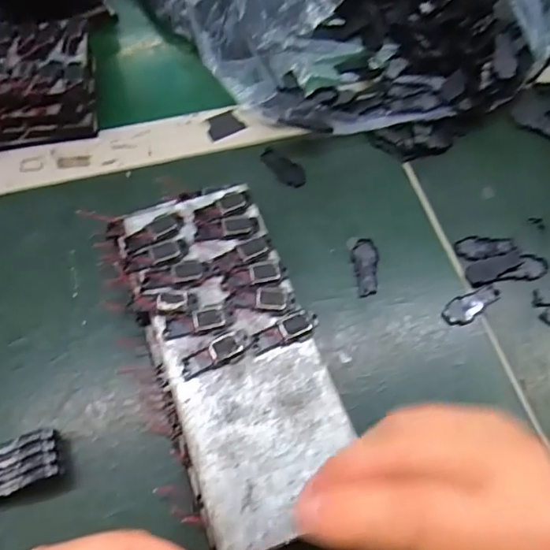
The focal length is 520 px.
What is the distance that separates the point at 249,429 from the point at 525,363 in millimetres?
168

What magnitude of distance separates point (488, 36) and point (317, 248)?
0.22 meters

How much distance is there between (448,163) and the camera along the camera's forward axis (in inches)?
14.76

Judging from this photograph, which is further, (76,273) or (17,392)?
(76,273)

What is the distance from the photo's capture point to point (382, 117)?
384mm

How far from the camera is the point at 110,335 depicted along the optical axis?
30.9 cm

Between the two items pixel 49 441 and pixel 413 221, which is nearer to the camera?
pixel 49 441

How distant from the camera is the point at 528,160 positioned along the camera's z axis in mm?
374

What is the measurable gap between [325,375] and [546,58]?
1.101 ft

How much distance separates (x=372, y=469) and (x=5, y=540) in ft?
0.63

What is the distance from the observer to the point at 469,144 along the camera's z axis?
1.253 ft

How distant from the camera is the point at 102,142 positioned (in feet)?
1.24

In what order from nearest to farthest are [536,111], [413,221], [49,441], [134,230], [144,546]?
[144,546], [49,441], [134,230], [413,221], [536,111]

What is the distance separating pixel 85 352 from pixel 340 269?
0.16 metres

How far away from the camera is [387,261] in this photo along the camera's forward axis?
0.33 meters

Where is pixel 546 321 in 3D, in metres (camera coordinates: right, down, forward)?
(0.166, 0.028, 0.316)

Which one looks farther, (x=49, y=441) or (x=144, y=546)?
(x=49, y=441)

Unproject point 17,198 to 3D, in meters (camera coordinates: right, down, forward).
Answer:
(-0.176, -0.052, 0.353)

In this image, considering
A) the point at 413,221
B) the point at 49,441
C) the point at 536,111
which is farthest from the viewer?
the point at 536,111

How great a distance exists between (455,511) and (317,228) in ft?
0.71

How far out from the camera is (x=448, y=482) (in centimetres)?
16.7

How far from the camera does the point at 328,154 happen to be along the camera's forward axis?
0.38 metres

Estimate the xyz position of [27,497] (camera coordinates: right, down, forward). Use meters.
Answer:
(-0.126, 0.113, 0.263)
